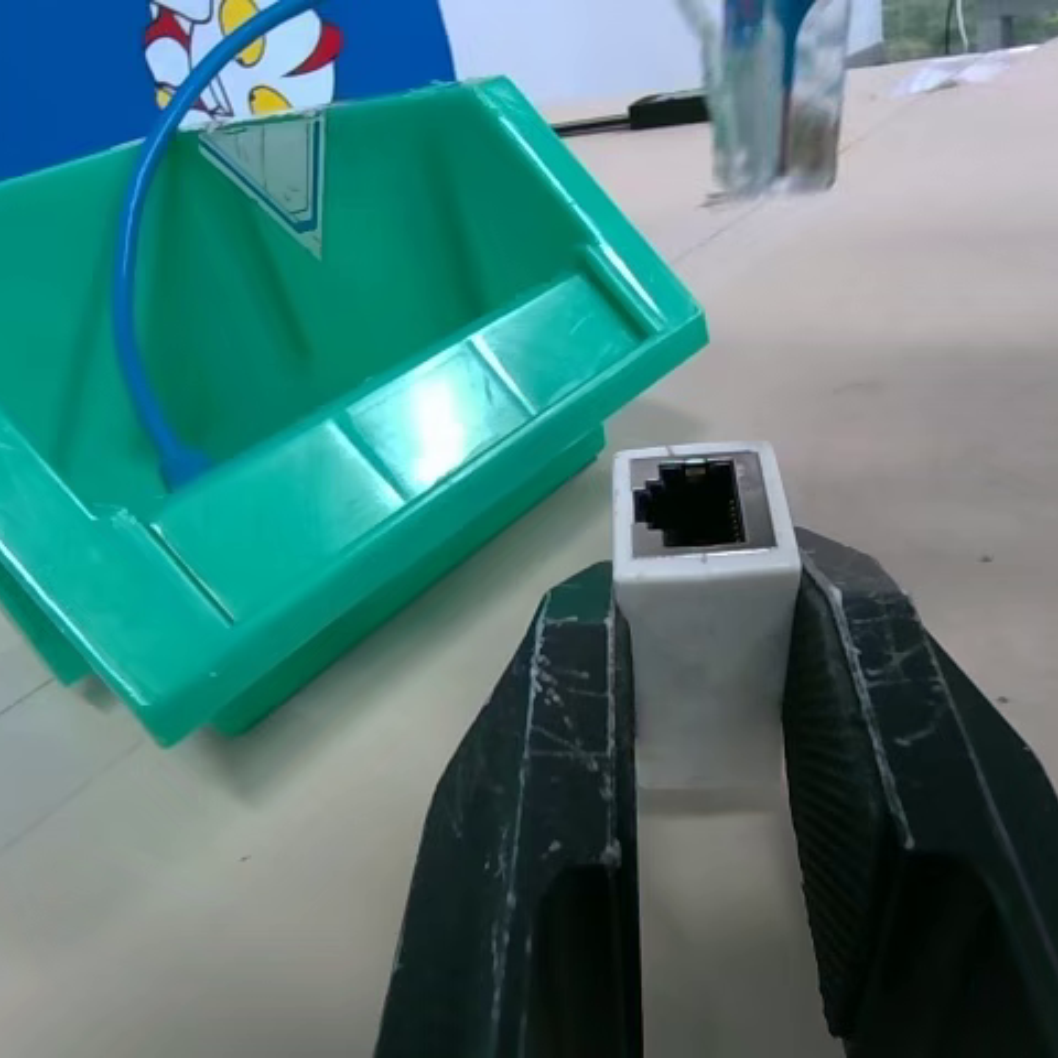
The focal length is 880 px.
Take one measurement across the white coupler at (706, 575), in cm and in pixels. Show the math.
True size ≈ 4.3 cm
Edge pixels: (701, 443), (715, 811)
Apparent size = √((715 - 701)² + (811 - 443)²) = 368 px
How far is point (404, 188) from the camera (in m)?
0.192
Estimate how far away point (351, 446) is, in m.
0.140
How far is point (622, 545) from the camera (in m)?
0.086
